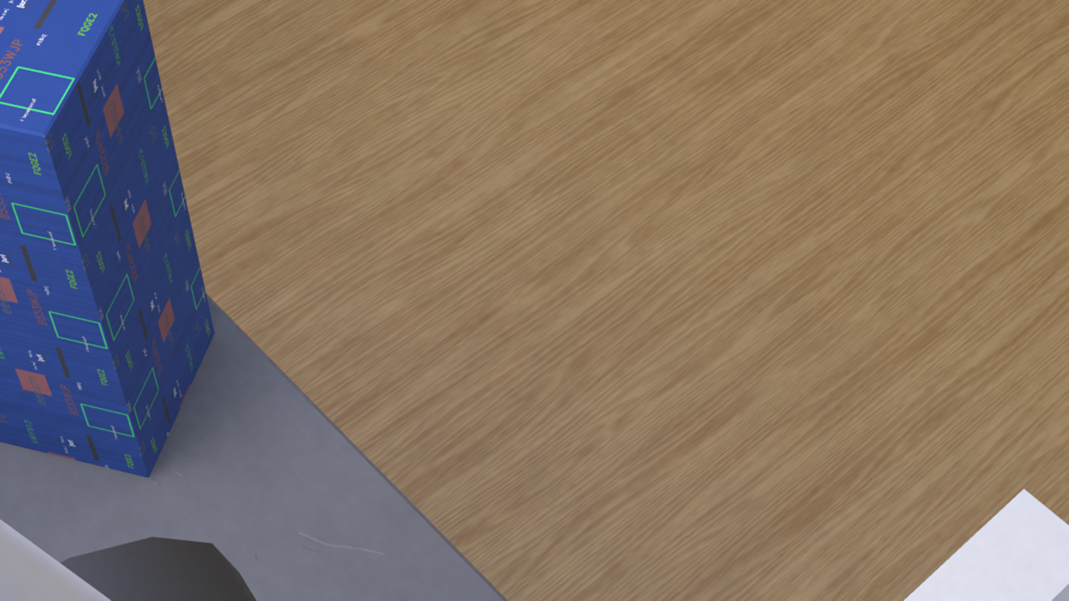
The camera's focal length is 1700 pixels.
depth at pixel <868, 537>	165.9 centimetres
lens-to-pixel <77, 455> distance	65.2 centimetres
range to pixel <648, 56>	204.0 centimetres
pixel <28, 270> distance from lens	55.6 centimetres
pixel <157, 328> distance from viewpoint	62.5 centimetres
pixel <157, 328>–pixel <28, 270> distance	7.7 centimetres
